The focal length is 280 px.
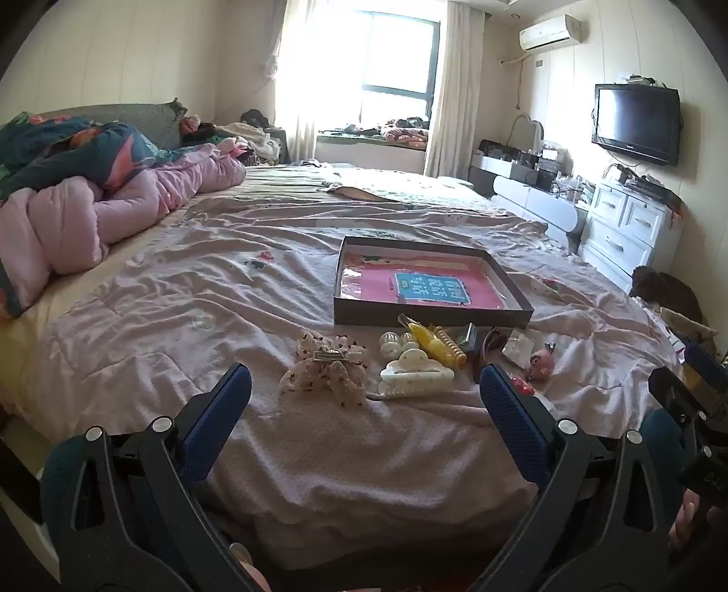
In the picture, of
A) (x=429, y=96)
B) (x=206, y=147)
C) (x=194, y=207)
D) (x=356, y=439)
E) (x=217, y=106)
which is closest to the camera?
(x=356, y=439)

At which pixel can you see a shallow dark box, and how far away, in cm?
(432,314), 36.5 cm

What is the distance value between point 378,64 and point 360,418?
3677 mm

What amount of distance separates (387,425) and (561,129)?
2.713 m

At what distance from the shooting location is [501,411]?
8.8 cm

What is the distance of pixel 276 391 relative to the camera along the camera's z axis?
0.251 meters

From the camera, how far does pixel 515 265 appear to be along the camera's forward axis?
58.7cm

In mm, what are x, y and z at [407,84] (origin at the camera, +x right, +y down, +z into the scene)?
(545, -2538, 2739)

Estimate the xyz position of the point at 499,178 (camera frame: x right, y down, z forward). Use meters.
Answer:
(1.236, -1.015, 2.180)

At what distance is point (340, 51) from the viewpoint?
2.406m

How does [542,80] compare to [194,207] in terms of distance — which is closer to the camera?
[194,207]

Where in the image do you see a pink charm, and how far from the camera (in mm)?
(542, 362), 281 mm

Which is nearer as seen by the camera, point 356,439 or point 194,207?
point 356,439

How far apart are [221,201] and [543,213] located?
193.0cm

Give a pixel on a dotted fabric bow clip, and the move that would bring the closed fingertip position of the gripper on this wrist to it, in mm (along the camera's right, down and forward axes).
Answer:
[328, 369], offset (-33, 40, 126)

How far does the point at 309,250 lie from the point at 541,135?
106.21 inches

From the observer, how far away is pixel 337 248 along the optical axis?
1.933ft

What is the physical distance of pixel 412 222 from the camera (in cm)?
79.0

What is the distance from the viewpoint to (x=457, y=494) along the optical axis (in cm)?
18.0

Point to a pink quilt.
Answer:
[114, 210]

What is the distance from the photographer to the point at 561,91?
5.028 feet

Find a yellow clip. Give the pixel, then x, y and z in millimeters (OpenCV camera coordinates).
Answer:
(439, 346), at (84, 62, 297)
